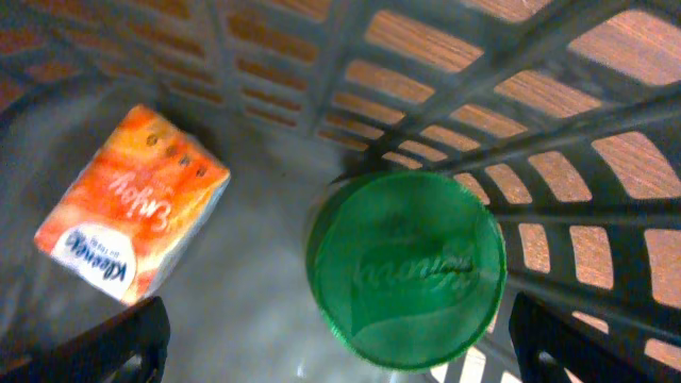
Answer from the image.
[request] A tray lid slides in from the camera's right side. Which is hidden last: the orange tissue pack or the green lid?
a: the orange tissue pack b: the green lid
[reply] a
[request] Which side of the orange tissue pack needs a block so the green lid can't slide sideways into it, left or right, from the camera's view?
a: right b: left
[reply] a
